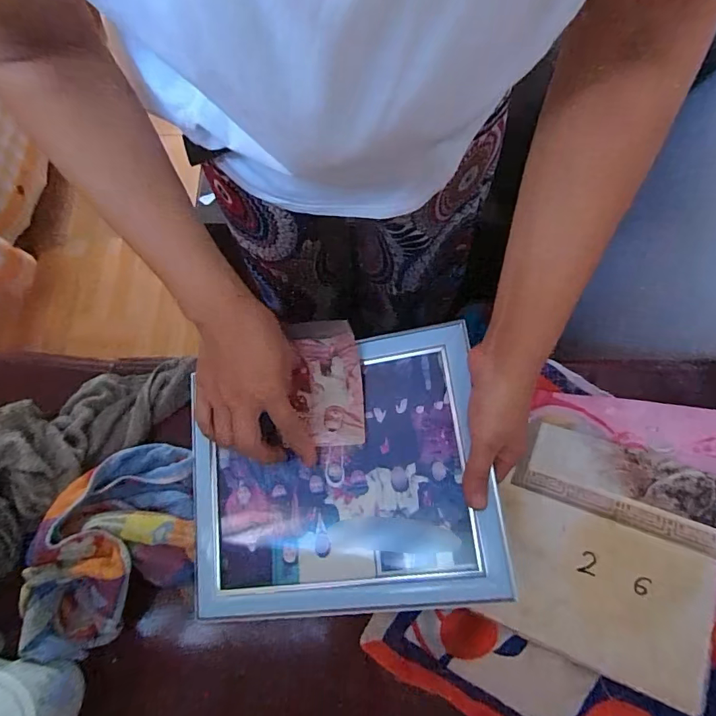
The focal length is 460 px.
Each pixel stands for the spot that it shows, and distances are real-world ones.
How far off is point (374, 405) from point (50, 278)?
3.971 feet

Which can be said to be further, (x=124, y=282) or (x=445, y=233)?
(x=124, y=282)

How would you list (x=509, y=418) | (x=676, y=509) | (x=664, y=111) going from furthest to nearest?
(x=676, y=509), (x=509, y=418), (x=664, y=111)

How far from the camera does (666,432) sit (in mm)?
466

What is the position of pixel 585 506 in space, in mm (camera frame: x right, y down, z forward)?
(217, 141, 436)

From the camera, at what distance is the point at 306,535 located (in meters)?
0.434

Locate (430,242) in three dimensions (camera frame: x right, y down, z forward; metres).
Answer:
(0.091, -0.146, 0.577)

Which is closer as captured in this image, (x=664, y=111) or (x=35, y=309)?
(x=664, y=111)

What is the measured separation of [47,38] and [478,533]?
1.574 ft

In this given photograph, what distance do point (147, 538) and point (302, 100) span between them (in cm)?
40.4

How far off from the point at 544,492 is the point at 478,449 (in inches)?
5.08

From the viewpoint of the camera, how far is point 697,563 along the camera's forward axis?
1.302 feet

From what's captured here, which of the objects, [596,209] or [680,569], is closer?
[596,209]

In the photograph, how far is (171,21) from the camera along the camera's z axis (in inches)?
8.42

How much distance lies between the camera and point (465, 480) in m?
0.386

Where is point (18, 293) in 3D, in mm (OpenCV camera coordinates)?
(-903, -173, 1215)

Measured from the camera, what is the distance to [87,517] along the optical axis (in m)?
0.446

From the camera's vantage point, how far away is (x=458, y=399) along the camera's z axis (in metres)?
0.419

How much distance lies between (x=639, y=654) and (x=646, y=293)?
0.504 metres

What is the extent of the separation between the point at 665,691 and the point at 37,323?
4.749 ft

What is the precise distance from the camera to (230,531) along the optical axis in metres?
0.451

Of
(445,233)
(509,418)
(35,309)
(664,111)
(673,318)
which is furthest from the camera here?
(35,309)

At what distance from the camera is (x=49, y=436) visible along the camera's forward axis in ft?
1.560
